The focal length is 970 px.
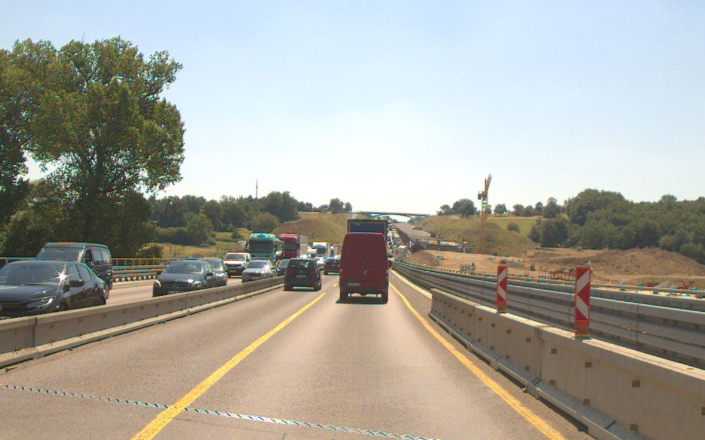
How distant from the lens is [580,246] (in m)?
9.96

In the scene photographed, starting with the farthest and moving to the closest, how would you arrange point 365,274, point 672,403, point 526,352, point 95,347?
point 365,274
point 95,347
point 526,352
point 672,403

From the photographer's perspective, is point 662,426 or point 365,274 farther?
point 365,274

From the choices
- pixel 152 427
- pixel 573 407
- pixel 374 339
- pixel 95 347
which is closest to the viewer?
pixel 152 427

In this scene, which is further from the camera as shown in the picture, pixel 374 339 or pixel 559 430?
pixel 374 339

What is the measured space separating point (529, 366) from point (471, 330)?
635 cm

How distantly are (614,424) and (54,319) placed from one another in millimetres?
9454

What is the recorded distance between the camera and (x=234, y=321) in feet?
80.7

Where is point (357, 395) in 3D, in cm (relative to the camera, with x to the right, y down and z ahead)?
(6, 195, 1121)

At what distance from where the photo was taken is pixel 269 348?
664 inches

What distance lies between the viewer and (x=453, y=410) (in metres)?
10.2

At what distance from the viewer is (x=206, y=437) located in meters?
8.15

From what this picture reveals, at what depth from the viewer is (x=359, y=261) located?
3734 centimetres

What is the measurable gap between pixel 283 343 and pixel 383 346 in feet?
6.19

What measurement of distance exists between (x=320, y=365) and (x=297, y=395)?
3291 mm

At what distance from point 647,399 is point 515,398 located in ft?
11.4

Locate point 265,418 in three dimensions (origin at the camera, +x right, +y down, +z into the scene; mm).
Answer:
(-857, 1863, 9440)

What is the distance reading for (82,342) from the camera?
16.3 meters

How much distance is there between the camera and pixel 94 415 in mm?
9072

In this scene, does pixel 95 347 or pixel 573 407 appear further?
pixel 95 347

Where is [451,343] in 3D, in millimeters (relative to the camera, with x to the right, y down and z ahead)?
(1943, 2322, 19019)

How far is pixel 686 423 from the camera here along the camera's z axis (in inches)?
272

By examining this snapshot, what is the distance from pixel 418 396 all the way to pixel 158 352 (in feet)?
19.2
